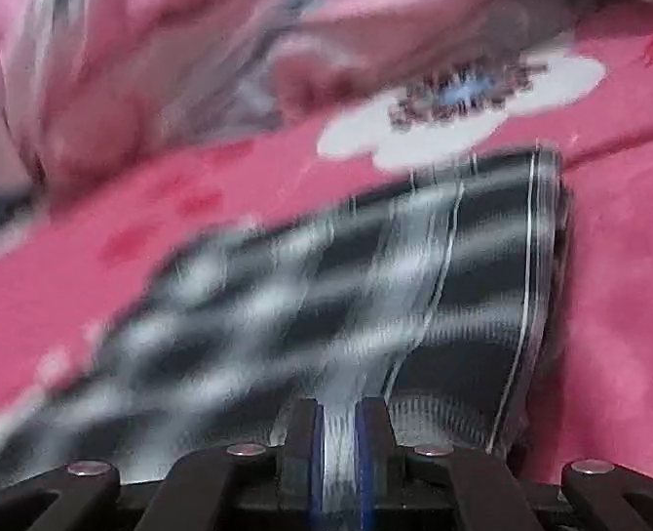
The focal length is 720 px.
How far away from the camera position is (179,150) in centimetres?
72.7

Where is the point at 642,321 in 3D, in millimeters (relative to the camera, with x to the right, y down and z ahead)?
(108, 20, 232)

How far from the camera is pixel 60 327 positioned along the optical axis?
18.21 inches

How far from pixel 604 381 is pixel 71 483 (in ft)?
0.569

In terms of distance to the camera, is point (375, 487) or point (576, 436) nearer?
point (375, 487)

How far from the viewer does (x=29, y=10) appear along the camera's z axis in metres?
0.645

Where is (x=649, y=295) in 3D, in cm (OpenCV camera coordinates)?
(11.6, 1.2, 24.4)

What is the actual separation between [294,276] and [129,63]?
0.465 meters

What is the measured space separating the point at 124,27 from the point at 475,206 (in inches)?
19.65

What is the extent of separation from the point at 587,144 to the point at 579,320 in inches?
6.66

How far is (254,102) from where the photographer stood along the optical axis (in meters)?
0.674

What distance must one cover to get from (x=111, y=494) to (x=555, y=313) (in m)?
0.210

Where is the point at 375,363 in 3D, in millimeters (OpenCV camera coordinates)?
(14, 29, 210)

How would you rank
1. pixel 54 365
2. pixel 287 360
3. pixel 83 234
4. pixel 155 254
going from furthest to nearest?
pixel 83 234 > pixel 155 254 > pixel 54 365 > pixel 287 360

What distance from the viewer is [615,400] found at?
19.8cm

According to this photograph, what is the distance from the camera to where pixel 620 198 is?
0.316m

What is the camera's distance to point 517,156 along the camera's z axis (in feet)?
1.063

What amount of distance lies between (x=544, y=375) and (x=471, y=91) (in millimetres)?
363

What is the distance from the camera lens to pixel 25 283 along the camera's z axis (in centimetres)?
57.8

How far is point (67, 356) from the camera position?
39.9cm

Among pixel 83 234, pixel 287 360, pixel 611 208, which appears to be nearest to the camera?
pixel 287 360

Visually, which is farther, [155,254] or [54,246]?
[54,246]
